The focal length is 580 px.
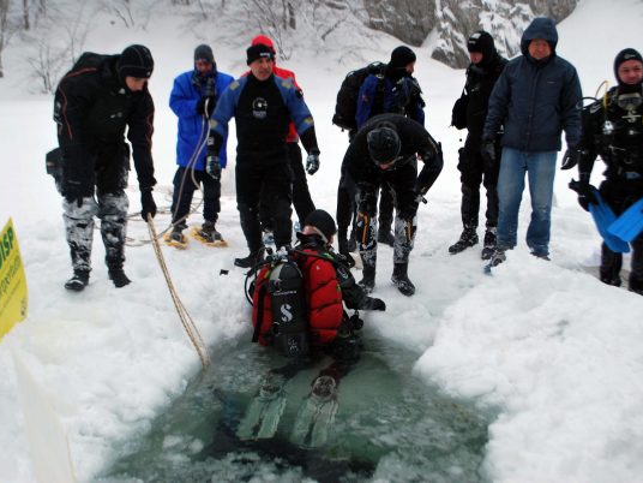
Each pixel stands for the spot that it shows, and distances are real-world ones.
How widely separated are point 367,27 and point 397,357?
18990mm

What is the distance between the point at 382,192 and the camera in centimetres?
562

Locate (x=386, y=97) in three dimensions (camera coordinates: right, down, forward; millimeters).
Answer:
(591, -1296, 5280)

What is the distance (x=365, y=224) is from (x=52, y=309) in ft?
7.75

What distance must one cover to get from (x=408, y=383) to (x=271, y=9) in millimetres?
19576

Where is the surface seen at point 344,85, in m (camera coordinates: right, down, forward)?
(0.22, -1.46, 5.49)

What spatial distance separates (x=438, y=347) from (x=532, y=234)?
5.49ft

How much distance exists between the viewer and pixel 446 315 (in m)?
4.12

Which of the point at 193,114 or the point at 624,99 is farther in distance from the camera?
the point at 193,114

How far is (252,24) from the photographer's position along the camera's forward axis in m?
20.7

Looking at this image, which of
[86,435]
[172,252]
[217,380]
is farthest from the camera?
[172,252]

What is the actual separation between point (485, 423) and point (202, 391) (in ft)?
5.47

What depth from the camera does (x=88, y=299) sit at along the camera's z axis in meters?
4.22

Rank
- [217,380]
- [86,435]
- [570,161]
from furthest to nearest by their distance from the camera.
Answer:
[570,161]
[217,380]
[86,435]

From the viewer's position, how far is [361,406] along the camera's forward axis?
332 cm

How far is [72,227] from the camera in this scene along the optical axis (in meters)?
4.30

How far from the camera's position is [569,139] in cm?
450

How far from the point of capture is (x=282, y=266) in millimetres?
3710

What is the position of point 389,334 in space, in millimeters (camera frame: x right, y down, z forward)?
(497, 681, 4278)

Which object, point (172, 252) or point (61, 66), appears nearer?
point (172, 252)

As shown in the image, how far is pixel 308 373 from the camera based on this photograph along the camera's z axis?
12.1 ft

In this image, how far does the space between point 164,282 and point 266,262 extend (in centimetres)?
126

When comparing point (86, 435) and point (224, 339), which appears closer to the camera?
point (86, 435)
